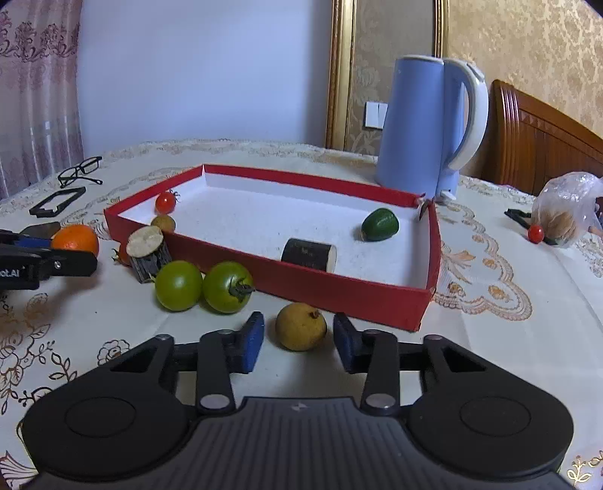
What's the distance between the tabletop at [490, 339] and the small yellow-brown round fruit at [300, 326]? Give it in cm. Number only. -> 14.1
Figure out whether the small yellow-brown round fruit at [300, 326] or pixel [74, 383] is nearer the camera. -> pixel [74, 383]
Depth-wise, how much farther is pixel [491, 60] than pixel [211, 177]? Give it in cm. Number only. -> 31.0
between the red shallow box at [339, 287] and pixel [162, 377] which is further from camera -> red shallow box at [339, 287]
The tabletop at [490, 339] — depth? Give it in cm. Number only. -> 16.3
